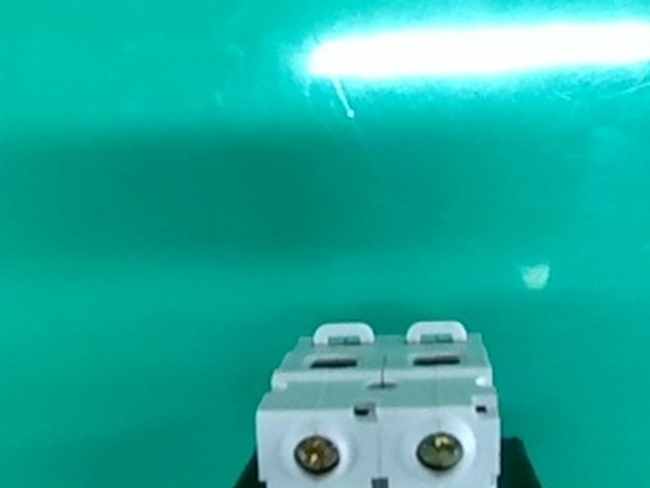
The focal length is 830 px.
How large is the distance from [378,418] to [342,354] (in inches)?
1.00

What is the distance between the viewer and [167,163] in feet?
0.626

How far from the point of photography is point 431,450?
13.3cm

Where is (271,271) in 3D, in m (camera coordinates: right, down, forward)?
(-0.011, 0.006, 0.192)

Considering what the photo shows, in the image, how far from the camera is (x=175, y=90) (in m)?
0.188

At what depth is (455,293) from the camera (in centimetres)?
18.9

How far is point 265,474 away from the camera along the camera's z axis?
0.135m

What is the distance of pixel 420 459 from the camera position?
133 mm

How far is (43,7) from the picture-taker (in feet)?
0.616

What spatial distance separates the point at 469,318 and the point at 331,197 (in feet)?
0.139

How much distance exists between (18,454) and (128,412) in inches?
1.08

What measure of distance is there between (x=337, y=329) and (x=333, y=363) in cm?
1.3

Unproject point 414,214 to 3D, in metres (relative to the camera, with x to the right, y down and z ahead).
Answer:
(0.021, -0.007, 0.187)

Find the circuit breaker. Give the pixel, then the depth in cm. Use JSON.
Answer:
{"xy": [374, 486], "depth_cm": 13.4}

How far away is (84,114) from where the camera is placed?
0.626 feet

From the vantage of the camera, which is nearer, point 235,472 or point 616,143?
point 616,143
